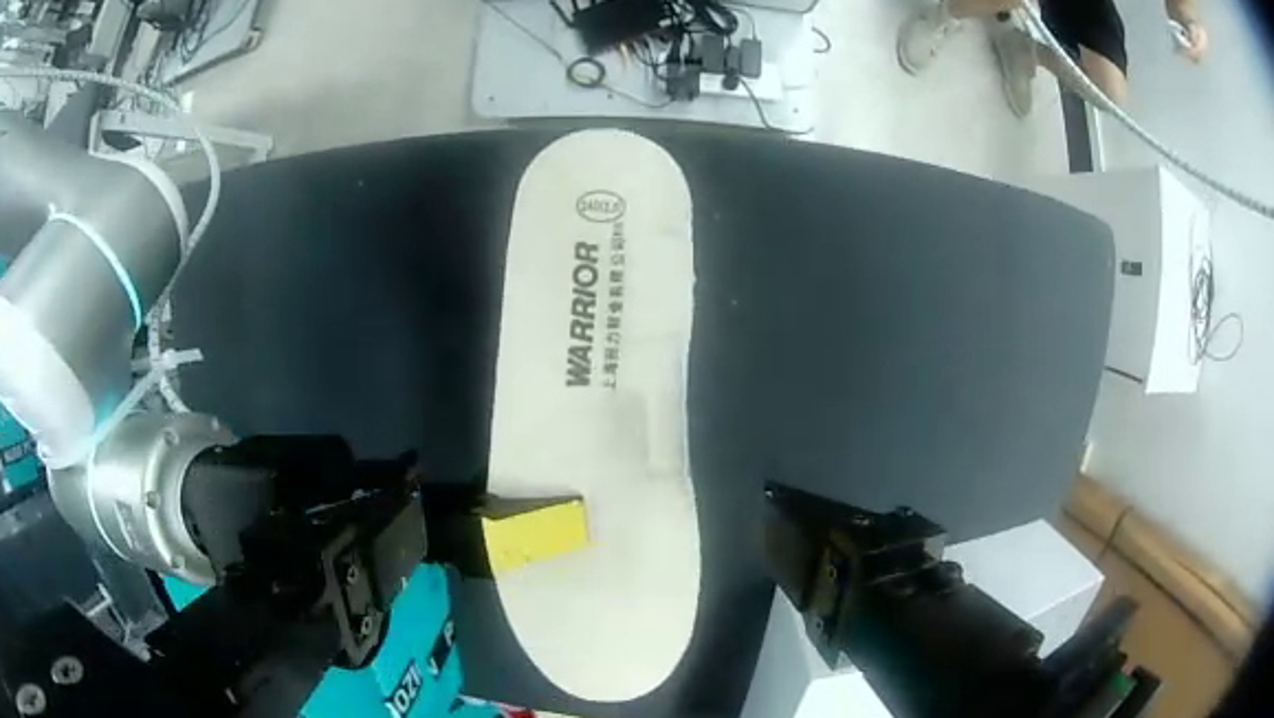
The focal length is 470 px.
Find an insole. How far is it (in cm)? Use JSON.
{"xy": [597, 302], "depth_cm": 16.2}
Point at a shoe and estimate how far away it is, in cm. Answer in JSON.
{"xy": [929, 27], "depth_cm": 78.4}
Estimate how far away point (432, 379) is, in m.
0.388
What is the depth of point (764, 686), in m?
0.353
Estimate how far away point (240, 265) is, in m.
0.400
